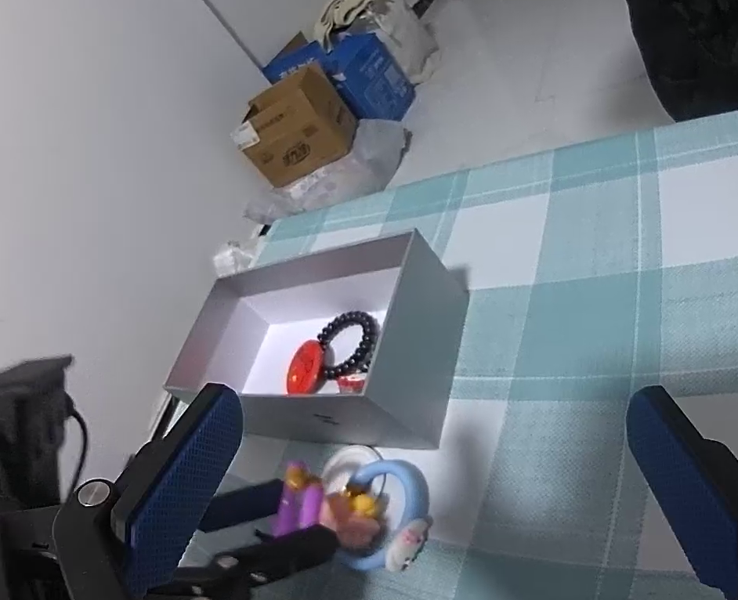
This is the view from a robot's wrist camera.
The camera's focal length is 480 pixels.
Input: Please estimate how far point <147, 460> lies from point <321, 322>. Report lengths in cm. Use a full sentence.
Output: Taking depth into account, point <147, 460> and point <321, 322> are 27.2 cm apart.
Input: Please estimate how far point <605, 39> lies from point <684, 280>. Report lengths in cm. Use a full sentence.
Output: Taking depth into account, point <605, 39> and point <684, 280> are 127.4 cm apart.
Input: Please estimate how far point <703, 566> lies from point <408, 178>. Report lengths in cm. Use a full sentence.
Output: Taking depth into account, point <703, 566> and point <408, 178> are 122.6 cm apart.
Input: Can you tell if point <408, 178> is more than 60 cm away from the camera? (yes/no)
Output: Yes.
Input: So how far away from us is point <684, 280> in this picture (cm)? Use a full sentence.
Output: From the viewpoint of this photo, point <684, 280> is 20.0 cm away.
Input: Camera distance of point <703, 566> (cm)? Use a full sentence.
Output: The distance from the camera to point <703, 566> is 6.0 cm.
